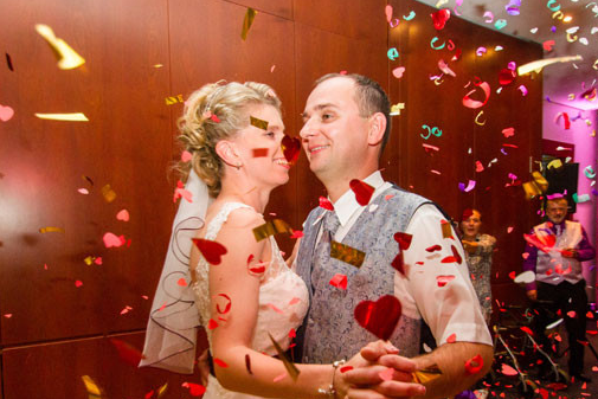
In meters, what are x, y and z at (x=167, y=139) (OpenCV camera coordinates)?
(-0.79, -0.36, 2.93)

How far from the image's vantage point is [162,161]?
2.91 m

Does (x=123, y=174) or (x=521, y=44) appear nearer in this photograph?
(x=123, y=174)

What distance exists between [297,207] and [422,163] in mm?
1419

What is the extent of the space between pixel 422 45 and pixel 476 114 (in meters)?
0.91

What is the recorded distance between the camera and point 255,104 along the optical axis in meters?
1.44

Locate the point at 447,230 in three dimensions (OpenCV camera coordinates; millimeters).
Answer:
(349, 73, 1038)

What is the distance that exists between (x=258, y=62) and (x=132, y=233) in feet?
4.69

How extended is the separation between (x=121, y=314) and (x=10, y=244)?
674mm

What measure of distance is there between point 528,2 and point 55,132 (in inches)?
156

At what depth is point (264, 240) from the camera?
45.8 inches

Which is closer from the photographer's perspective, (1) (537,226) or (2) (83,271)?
(2) (83,271)

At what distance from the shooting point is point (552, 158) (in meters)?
7.21

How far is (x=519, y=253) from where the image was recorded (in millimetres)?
4932

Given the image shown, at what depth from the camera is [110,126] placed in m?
2.80

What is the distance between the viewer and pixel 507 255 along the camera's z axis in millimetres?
4809

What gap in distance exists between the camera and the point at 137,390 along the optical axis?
2.72m

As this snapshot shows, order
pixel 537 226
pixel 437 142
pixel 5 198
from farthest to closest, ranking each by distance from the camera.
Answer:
pixel 537 226, pixel 437 142, pixel 5 198

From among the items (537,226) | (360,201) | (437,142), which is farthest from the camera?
(537,226)

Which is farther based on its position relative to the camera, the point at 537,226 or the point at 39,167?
the point at 537,226

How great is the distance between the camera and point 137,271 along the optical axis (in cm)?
280

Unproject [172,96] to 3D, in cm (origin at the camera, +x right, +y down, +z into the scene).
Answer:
(-77, -62, 296)

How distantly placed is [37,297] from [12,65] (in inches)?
48.1
